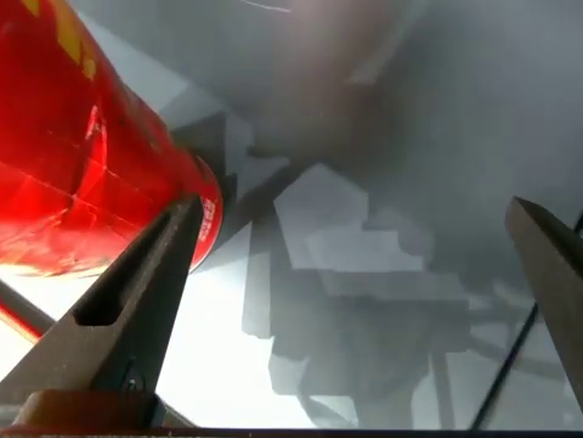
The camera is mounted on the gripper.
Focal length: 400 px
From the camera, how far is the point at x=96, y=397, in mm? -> roughly 65 mm
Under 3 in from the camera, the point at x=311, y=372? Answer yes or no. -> no
